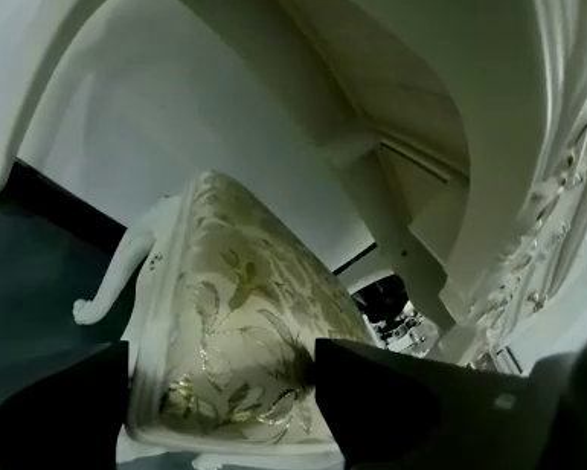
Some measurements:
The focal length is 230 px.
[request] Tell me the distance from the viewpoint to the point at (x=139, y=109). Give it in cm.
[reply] 31.2
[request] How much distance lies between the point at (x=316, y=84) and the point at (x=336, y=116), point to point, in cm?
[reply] 6.0
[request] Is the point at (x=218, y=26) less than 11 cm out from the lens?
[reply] Nope.
